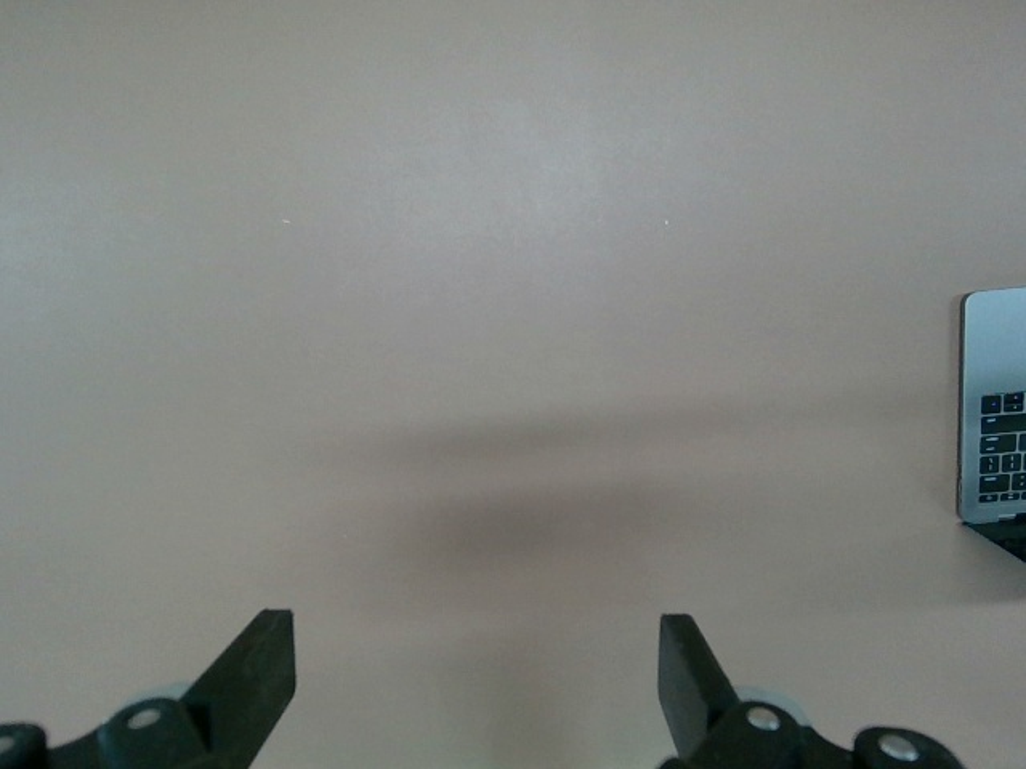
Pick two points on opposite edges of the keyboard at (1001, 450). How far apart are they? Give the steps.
Real size ≈ 9.8 cm
Edge pixels: (1001, 393), (1001, 500)
Size in pixels = 500 − 393 = 107 px
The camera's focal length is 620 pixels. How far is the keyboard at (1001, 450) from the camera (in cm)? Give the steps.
Depth = focal length × real size / size in pixels = 620 × 9.8 / 107 = 56.8 cm
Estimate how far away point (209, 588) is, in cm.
59.7
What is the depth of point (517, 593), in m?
0.589
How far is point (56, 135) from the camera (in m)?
0.530
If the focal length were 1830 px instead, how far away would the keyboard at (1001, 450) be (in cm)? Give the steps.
Depth = focal length × real size / size in pixels = 1830 × 9.8 / 107 = 167.6 cm
